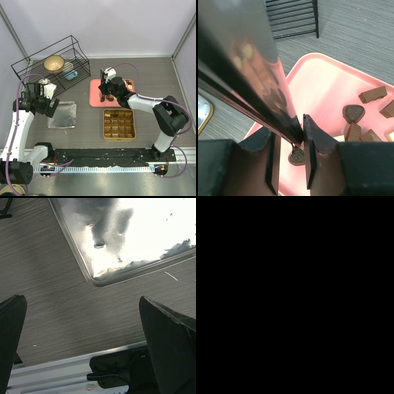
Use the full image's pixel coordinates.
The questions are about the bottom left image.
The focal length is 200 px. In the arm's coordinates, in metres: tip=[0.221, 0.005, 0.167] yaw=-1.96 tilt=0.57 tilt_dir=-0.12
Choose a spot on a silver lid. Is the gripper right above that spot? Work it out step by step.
Silver lid: pixel (131, 212)
Where the gripper would land: (100, 253)
Error right in the image ≈ 0.041 m
Error up in the image ≈ 0.059 m
Image right, in the arm's axes = (cos(yaw), sin(yaw)) = (cos(-1.96), sin(-1.96)) = (-0.379, -0.925)
Image up, in the arm's axes = (-sin(yaw), cos(yaw)) = (0.925, -0.379)
Move = error right × image right + error up × image up = 0.041 × (-0.379, -0.925) + 0.059 × (0.925, -0.379) = (0.039, -0.060) m
New position = tip + move = (0.221, 0.005) + (0.039, -0.060) = (0.260, -0.055) m
Length of the move = √(0.039² + (-0.060)²) = 0.072 m
Lined up (within 0.02 m)? 0.072 ≥ 0.02, so no
